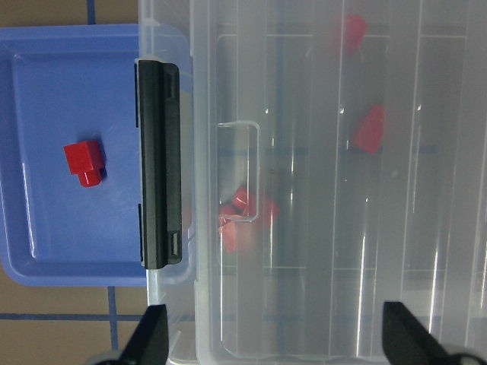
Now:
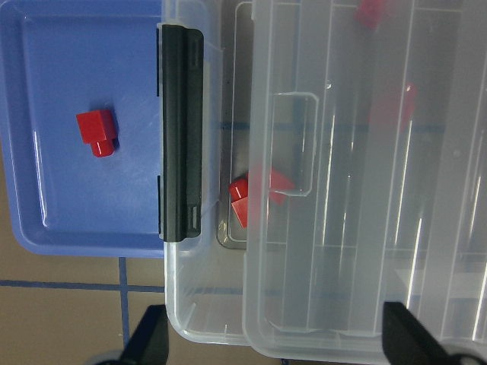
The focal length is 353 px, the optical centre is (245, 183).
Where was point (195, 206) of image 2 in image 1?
[175, 232]
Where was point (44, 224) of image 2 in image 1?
[33, 255]
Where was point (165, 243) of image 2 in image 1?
[147, 271]
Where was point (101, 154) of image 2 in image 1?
[89, 184]
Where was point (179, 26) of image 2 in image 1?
[155, 61]
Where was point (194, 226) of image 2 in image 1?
[175, 253]
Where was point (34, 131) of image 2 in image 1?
[23, 163]
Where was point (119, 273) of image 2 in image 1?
[109, 302]
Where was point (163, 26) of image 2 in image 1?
[140, 61]
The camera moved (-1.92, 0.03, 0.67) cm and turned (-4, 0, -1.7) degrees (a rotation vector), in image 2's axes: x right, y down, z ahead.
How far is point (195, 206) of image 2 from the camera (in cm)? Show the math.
In image 1: (175, 232)
Lens distortion: small
With the camera's turn undone = (175, 232) rotated by (4, 0, 1.7) degrees = (174, 205)
Disparity in x = 174 - 195 = -21 px
Pixels from centre = 174 - 245 = -71 px
Depth = (focal length * move right - pixels from centre * move ahead) / disparity = (353 * (-1.92) - (-71) * 0.67) / (-21) = (-677.76 - (-47.57)) / (-21) = -630.19 / (-21) = 30.0 cm
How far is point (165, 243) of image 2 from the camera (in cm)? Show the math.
In image 1: (147, 271)
Lens distortion: small
With the camera's turn undone = (147, 271) rotated by (4, 0, 1.7) degrees = (146, 242)
Disparity in x = 146 - 165 = -19 px
Pixels from centre = 146 - 245 = -99 px
Depth = (focal length * move right - pixels from centre * move ahead) / disparity = (353 * (-1.92) - (-99) * 0.67) / (-19) = (-677.76 - (-66.33)) / (-19) = -611.43 / (-19) = 32.2 cm
